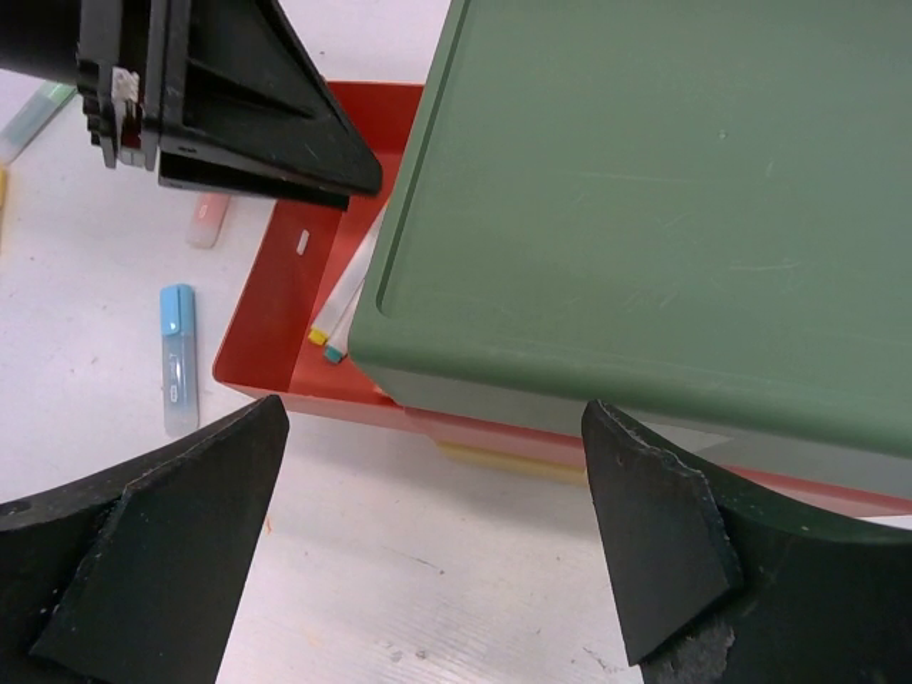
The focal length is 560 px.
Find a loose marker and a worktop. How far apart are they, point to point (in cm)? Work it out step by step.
Loose marker: pixel (175, 356), depth ≈ 41.3 cm
Worktop: pixel (429, 569), depth ≈ 35.1 cm
Difference across the image ≈ 23.3 cm
Depth difference = 41.3 - 35.1 = 6.2 cm
Distance = √(difference across the image² + depth difference²) = √(23.3² + 6.2²) = 24.1 cm
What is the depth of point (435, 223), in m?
0.183
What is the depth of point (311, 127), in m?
0.205
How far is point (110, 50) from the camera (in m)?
0.161
